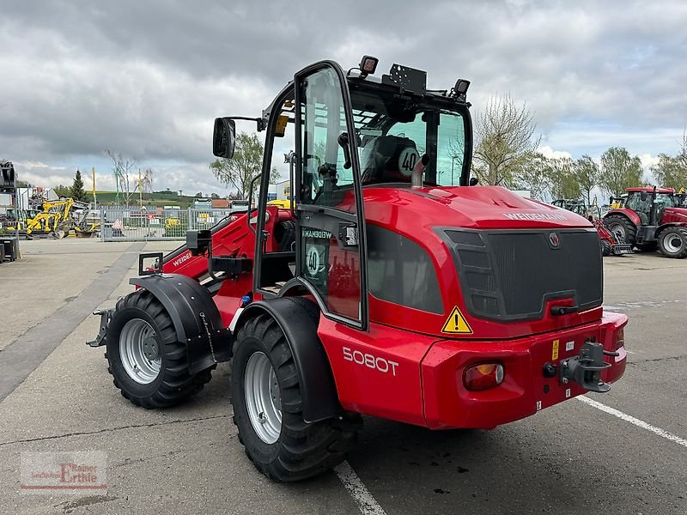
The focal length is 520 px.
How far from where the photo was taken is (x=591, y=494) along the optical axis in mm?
3168

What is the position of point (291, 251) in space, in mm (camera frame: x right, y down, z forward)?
(-407, -44, 4094)

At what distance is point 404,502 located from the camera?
3.03 meters

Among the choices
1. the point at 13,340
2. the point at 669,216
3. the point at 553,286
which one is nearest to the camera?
the point at 553,286

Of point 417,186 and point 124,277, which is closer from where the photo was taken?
point 417,186

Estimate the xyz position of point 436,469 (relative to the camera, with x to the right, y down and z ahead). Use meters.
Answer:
(0.61, 1.39, 3.43)

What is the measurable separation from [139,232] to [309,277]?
26.9m

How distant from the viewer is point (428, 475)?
335cm

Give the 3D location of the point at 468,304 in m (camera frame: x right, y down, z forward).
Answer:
(0.61, 0.23, 2.55)

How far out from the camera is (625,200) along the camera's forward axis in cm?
2150

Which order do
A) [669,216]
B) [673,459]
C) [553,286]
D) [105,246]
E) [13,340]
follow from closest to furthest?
[553,286] → [673,459] → [13,340] → [669,216] → [105,246]

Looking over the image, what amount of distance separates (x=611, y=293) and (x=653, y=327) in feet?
11.4

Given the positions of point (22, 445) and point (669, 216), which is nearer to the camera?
point (22, 445)

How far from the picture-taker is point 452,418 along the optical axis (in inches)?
96.7

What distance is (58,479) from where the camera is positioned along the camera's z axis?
129 inches

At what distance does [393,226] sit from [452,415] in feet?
3.26

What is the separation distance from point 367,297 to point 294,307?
622 millimetres

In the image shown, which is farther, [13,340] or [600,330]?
[13,340]

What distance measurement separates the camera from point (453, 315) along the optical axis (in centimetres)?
256

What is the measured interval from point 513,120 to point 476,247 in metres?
24.5

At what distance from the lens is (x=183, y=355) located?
404 cm

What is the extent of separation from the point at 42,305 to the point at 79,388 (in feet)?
17.5

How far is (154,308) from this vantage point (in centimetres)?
421
